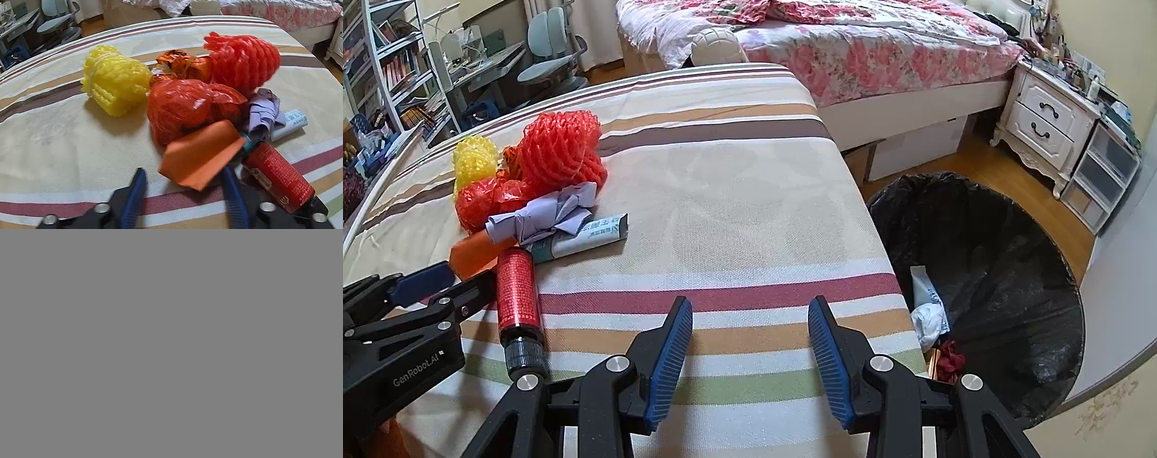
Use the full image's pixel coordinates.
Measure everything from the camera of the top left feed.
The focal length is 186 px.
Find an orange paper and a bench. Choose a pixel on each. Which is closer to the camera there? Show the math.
Orange paper: at (200, 157), depth ~ 11.2 cm
Bench: at (30, 140), depth ~ 14.6 cm
Comparison: 11.2 < 14.6
Closer to the camera: orange paper
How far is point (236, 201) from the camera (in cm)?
8.6
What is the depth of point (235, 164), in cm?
12.7
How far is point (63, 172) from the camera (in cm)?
12.5
